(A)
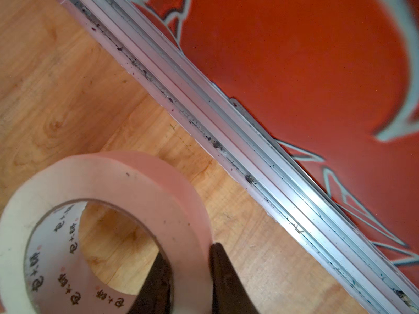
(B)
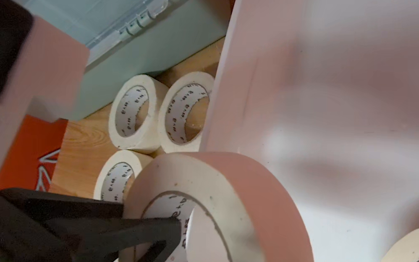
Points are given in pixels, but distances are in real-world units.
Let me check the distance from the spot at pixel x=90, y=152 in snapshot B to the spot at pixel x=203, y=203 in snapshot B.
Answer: I get 0.514 m.
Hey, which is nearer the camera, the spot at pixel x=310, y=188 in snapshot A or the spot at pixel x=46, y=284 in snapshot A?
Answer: Closer: the spot at pixel x=46, y=284 in snapshot A
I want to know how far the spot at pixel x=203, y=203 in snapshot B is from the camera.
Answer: Maybe 0.153 m.
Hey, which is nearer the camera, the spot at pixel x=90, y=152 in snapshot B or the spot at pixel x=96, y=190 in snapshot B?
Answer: The spot at pixel x=96, y=190 in snapshot B is nearer the lens.
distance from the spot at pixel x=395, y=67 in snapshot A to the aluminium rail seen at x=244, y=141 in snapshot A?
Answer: The distance is about 0.133 m.
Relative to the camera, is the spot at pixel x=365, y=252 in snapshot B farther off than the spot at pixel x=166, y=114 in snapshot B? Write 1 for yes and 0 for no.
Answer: 0
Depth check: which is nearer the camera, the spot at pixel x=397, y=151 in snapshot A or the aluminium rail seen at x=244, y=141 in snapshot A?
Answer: The spot at pixel x=397, y=151 in snapshot A, it seems.
